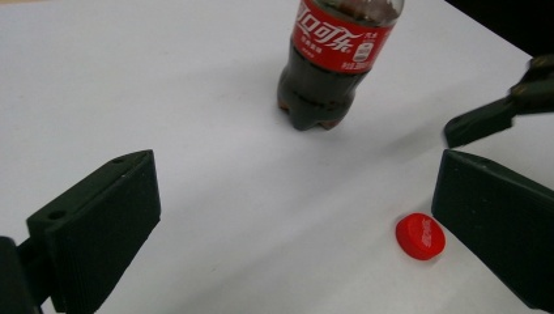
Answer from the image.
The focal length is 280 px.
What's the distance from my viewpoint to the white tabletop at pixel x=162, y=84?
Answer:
238 millimeters
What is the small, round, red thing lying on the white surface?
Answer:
It is a red plastic bottle cap.
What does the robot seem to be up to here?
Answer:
Possibly picking up the bottle cap
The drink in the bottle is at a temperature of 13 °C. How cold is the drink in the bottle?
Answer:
13 °C
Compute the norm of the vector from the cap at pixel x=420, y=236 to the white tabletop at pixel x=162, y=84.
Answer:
228 millimeters
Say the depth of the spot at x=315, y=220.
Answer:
193 millimeters
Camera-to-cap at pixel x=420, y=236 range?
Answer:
188 millimeters
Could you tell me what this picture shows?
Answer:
A close-up view past dark gripper jaws shows a bottle of dark soda with a red label and a small red cap on a white tabletop.
